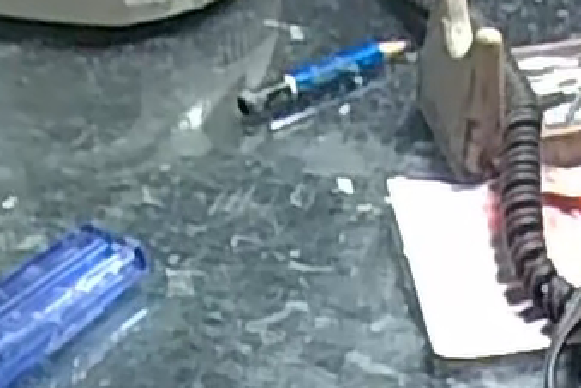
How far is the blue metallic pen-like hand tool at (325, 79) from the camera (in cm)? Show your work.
Edges: (239, 111), (413, 47)
Real size across the line of sight ≈ 6.2 cm
Apparent size = sqrt((413 - 239)^2 + (111 - 47)^2) = 185 px
Focal length ≈ 1190 px
Distance = focal length * real size / apparent size = 1190 * 6.2 / 185 = 39.9 cm
